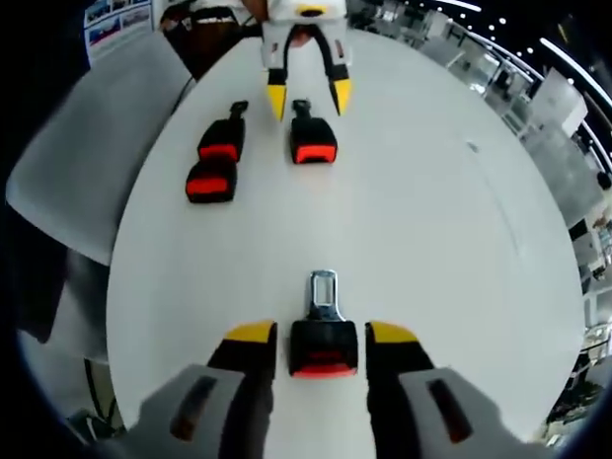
**From this vantage point, how far off is point (482, 227)? In inches, please. Leave out the unit.**
8.7

**From this vantage point, how far off is point (430, 267)? In inches, please. Leave out the unit.**
7.4

**From this vantage point, how far off is point (174, 183)? In inches, please. Leave out the unit.**
8.3

